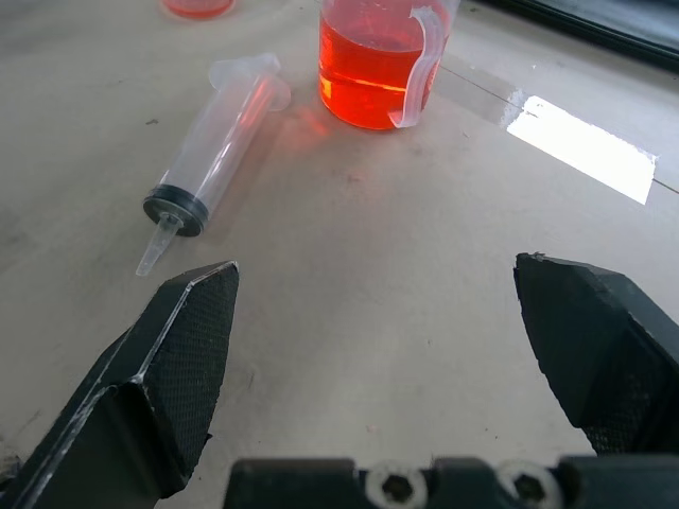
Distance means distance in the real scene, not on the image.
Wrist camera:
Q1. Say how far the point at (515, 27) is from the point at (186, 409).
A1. Approximately 44.6 centimetres.

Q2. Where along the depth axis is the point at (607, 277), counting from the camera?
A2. Approximately 7.4 centimetres.

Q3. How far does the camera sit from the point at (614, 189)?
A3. Approximately 29.6 centimetres.

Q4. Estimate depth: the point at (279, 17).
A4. Approximately 37.5 centimetres.

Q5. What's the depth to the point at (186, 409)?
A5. Approximately 6.9 centimetres.

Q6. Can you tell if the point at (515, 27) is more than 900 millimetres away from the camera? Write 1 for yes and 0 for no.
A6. 0

